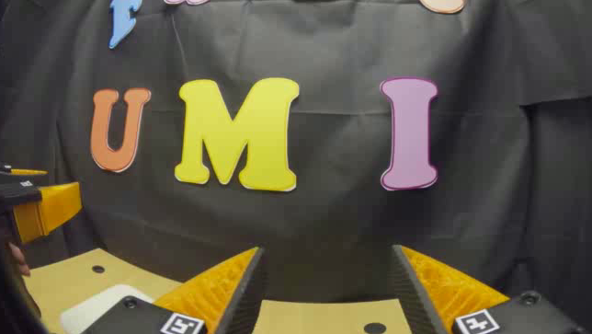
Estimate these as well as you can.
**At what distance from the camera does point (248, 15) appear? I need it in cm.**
80.8 centimetres

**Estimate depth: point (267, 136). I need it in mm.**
792 millimetres

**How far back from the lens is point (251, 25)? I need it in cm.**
80.5 centimetres

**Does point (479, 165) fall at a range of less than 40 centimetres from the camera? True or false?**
false

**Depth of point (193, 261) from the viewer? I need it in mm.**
829 millimetres

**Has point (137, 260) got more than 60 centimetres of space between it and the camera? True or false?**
true

